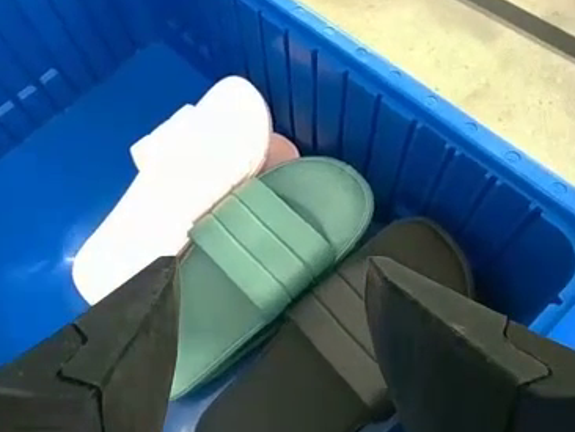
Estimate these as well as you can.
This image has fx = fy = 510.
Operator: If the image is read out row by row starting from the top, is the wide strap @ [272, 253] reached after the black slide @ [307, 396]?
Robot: no
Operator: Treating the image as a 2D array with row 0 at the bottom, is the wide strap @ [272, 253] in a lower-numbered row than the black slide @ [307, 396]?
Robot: no
